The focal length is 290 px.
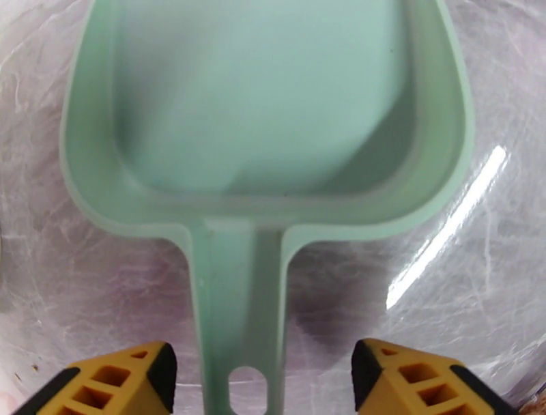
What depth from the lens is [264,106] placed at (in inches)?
3.83

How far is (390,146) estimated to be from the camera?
0.093 meters

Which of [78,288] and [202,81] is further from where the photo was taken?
[78,288]

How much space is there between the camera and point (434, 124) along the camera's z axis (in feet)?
0.282

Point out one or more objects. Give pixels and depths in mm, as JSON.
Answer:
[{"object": "mint-green dustpan", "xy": [273, 102], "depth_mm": 97}]

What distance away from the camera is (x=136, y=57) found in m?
0.099

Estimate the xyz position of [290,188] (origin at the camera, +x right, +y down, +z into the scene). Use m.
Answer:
(0.009, -0.009, 0.102)

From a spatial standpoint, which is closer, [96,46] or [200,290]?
[200,290]

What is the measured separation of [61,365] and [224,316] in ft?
0.646

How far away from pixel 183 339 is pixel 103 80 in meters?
0.127

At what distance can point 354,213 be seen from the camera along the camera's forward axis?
0.317 ft

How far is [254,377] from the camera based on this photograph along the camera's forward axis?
0.405 feet

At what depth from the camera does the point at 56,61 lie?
105mm

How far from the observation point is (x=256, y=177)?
10.3 centimetres

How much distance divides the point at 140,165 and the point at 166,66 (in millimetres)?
42

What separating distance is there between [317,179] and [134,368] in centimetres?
8.7

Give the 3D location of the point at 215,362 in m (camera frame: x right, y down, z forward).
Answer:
(-0.015, 0.045, 0.077)
